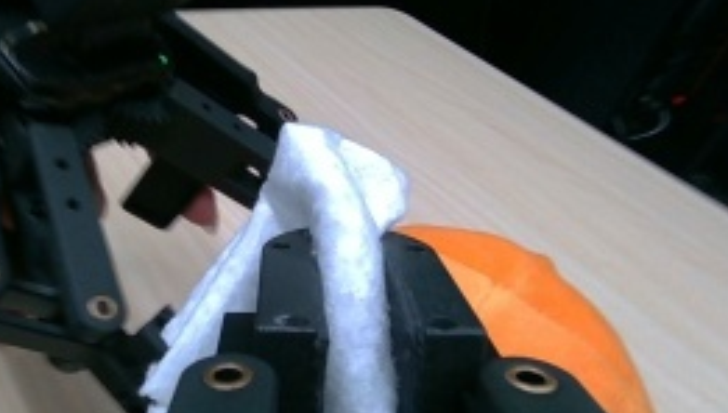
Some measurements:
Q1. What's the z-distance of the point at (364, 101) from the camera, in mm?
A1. It's about 495 mm away.

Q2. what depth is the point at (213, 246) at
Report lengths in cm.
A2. Looks like 30.6 cm.

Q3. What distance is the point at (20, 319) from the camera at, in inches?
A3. It's roughly 4.4 in from the lens.

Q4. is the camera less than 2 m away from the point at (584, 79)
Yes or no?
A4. Yes

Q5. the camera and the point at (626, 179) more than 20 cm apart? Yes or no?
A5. Yes

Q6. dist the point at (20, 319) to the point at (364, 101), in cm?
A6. Close to 40.4 cm.

